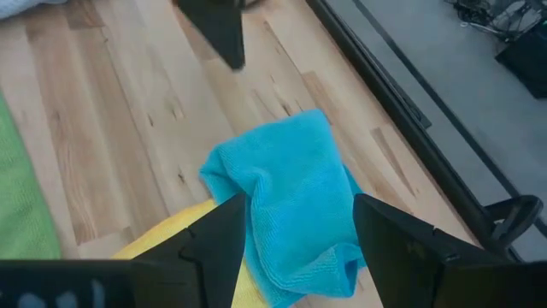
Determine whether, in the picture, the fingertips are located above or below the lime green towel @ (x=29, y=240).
above
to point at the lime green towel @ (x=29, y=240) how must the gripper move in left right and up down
22.0cm to the left, then 9.4cm down
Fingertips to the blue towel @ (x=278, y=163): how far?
17.9cm
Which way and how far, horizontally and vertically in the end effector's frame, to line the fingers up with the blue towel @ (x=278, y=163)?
0.8cm to the left, then 5.4cm down
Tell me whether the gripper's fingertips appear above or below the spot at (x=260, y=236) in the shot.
above
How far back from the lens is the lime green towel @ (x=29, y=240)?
23.3cm
